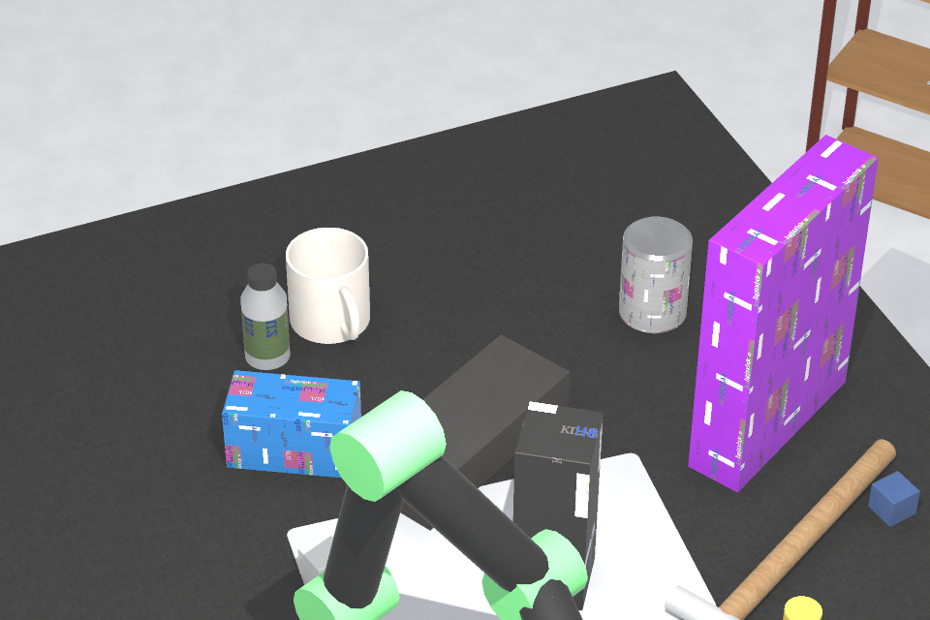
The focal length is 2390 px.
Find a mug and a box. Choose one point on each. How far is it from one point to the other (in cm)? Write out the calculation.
Mug: pixel (328, 285), depth ~ 252.1 cm
Box: pixel (287, 421), depth ~ 237.9 cm
Offset across the image ~ 14.2 cm
Depth offset = 252.1 - 237.9 = 14.2 cm
Straight-line distance = sqrt(offset across the image**2 + depth offset**2) = sqrt(14.2**2 + 14.2**2) = 20.1 cm
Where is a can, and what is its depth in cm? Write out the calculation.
Position in the image: (655, 274)
Opposite edges: (650, 333), (659, 217)
Span in the image = sqrt((659 - 650)**2 + (333 - 217)**2) = 116 px
Real span ~ 12.6 cm
Depth = focal length * real span / span in the image = 2390 * 12.6 / 116 = 259.6 cm
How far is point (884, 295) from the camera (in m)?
3.678
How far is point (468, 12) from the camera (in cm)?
425.5
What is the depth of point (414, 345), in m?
2.574
